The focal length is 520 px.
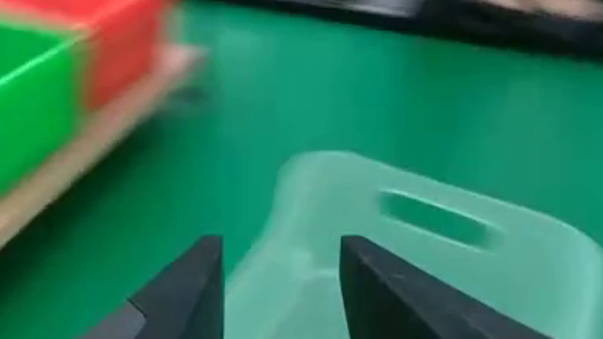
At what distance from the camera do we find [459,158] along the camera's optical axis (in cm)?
42.1

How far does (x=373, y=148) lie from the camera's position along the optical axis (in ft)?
1.394

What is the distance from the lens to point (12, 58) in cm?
32.8

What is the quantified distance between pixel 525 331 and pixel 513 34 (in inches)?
21.77

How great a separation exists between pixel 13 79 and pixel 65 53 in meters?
0.040

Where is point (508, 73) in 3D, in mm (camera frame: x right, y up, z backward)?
(197, 93, -532)

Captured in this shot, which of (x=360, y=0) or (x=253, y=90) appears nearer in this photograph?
(x=253, y=90)

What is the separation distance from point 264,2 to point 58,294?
0.459 meters

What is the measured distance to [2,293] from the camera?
0.946 ft

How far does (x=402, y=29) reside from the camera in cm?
59.7

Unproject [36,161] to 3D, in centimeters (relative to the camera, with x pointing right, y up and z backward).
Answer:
(-16.6, 0.5, -30.6)

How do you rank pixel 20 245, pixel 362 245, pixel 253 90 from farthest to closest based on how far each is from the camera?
pixel 253 90 → pixel 20 245 → pixel 362 245

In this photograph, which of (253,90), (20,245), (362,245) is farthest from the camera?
(253,90)

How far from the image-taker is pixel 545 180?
1.324ft

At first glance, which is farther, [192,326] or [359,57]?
[359,57]

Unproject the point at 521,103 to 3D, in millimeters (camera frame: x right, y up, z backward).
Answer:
(191, 58, -489)

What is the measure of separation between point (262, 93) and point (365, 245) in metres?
0.397

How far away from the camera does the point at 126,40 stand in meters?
0.359

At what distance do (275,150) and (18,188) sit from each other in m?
0.194

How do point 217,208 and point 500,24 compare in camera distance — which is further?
point 500,24

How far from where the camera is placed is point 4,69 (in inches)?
13.23

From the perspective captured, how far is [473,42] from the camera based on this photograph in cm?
57.8

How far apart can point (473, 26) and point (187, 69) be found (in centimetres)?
31.3
